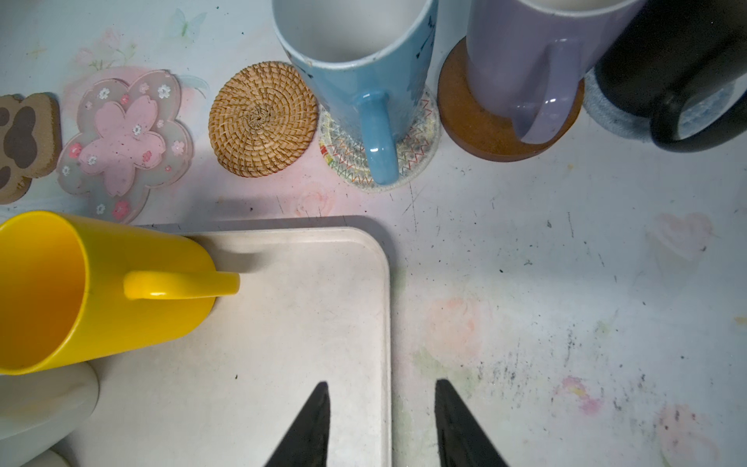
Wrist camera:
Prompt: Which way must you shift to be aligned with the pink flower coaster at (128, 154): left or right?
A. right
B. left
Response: B. left

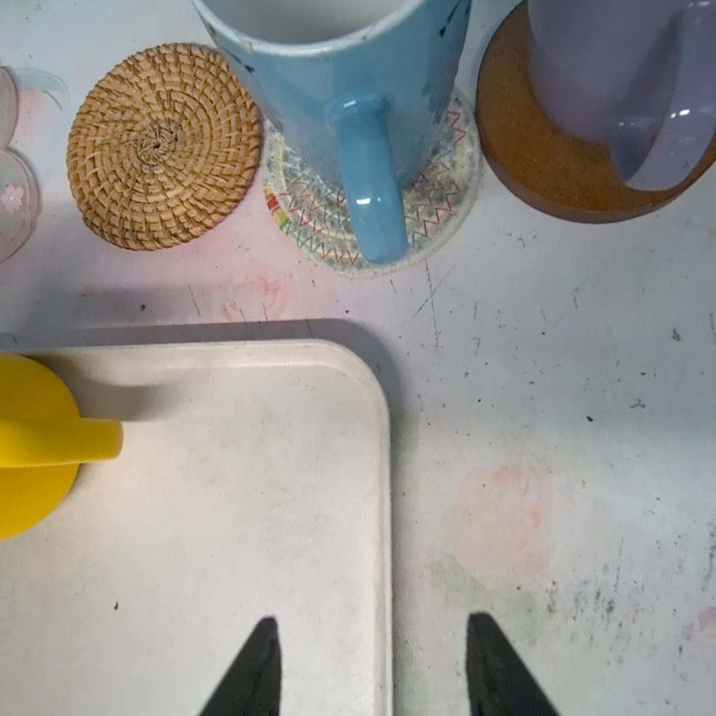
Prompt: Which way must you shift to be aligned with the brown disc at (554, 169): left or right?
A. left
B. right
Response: B. right

